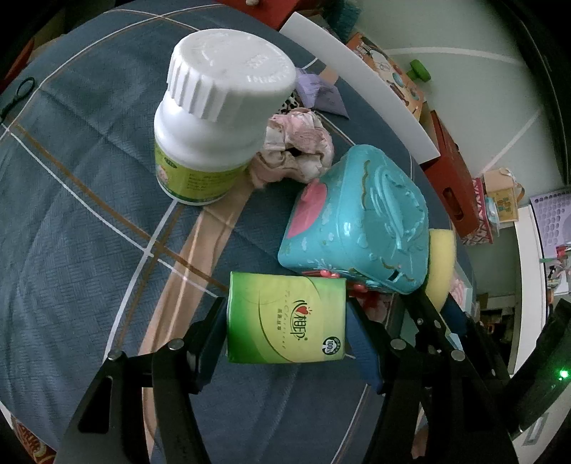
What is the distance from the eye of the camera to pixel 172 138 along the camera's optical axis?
0.246 feet

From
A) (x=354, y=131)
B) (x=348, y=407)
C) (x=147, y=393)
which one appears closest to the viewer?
(x=147, y=393)

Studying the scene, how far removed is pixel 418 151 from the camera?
372mm

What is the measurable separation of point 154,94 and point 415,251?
222mm

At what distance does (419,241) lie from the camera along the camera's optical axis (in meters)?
0.116

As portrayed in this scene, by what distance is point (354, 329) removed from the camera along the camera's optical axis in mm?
96

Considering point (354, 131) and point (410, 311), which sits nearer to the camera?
point (410, 311)

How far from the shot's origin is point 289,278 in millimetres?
108

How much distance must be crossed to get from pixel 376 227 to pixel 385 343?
5.4cm

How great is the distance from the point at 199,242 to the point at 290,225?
6.6cm

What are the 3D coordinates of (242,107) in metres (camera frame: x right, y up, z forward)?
(-0.014, 0.045, 0.061)

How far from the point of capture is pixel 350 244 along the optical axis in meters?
0.095

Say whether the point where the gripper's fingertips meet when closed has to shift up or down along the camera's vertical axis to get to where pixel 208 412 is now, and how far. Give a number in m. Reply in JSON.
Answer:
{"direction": "down", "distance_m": 0.082}

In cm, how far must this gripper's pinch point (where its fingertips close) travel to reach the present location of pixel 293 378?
7.4

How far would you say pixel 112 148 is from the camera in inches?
4.23

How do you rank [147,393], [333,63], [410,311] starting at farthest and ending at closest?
[333,63] > [410,311] > [147,393]

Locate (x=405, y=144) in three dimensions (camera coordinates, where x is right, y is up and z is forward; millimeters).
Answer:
(251, 210, 368)

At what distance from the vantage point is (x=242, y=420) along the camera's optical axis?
12.4 centimetres

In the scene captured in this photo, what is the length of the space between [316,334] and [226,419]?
0.101 metres

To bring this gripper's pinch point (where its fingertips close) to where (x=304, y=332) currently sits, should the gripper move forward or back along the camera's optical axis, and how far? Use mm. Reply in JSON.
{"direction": "back", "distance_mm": 28}

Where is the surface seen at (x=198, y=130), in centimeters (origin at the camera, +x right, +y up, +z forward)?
(-3.2, 4.3, 7.0)

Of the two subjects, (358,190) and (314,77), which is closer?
(358,190)

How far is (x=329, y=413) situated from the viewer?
6.36 inches

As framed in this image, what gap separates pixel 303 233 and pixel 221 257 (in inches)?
2.20

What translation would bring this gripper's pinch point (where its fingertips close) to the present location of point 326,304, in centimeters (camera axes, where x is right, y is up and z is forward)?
(2.2, 0.5, -2.2)

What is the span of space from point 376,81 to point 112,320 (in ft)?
1.536

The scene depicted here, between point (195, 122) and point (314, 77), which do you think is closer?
point (195, 122)
